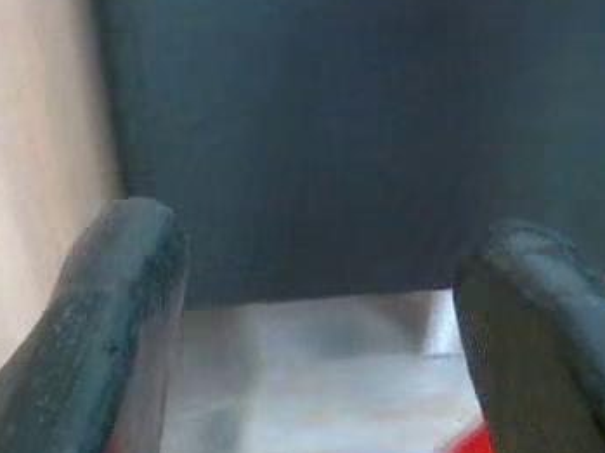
1. Depth comparison between the surface at (11,51) and the surface at (262,427): which is farther?
the surface at (262,427)
2. If you measured from the camera, would the surface at (148,111) or the surface at (35,268) be closer?
the surface at (35,268)
3. Checking: how far is the surface at (567,386) from my camera right now in meters?
0.071 meters
4. the surface at (302,353) vs the surface at (25,247), which is further away
the surface at (302,353)
